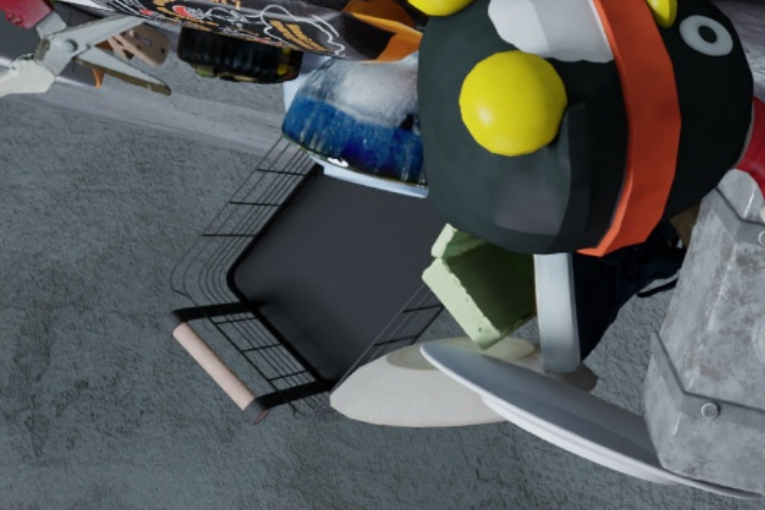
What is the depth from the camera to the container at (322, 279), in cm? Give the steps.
Opposite edges: (420, 196), (244, 411)
Physical span parallel to the image plane ≈ 21.7 cm
Span in pixels = √((420 - 244)² + (411 - 196)²) = 278 px
Focal length ≈ 1320 px
Depth = focal length × physical span / span in pixels = 1320 × 21.7 / 278 = 103.0 cm
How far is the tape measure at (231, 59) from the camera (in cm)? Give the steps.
Opposite edges: (176, 47), (300, 72)
Physical span parallel to the image plane ≈ 7.4 cm
Span in pixels = √((300 - 176)² + (72 - 47)²) = 126 px
Depth = focal length × physical span / span in pixels = 1320 × 7.4 / 126 = 77.5 cm
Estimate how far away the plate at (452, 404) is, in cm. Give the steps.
Opposite edges: (332, 392), (597, 377)
Physical span parallel to the image plane ≈ 18.7 cm
Span in pixels = √((597 - 332)² + (392 - 377)²) = 265 px
Depth = focal length × physical span / span in pixels = 1320 × 18.7 / 265 = 93.1 cm
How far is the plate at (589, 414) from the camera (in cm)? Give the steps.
Opposite edges: (421, 345), (748, 498)
Physical span parallel to the image plane ≈ 20.8 cm
Span in pixels = √((748 - 421)² + (498 - 345)²) = 361 px
Depth = focal length × physical span / span in pixels = 1320 × 20.8 / 361 = 76.1 cm
